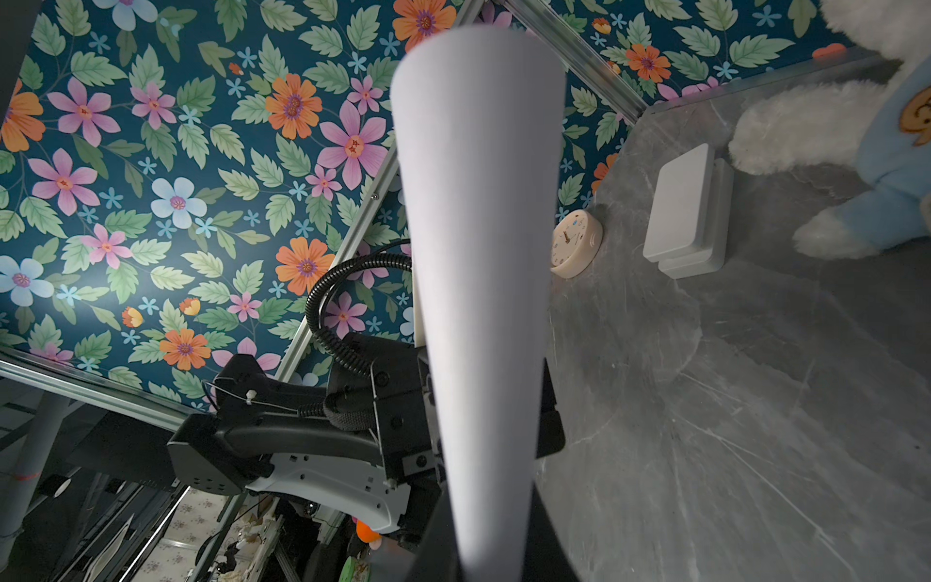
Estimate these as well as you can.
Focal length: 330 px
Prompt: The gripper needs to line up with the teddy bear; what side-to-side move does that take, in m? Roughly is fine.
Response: Right 0.30 meters.

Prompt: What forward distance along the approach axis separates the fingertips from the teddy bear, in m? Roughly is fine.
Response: 0.23 meters.

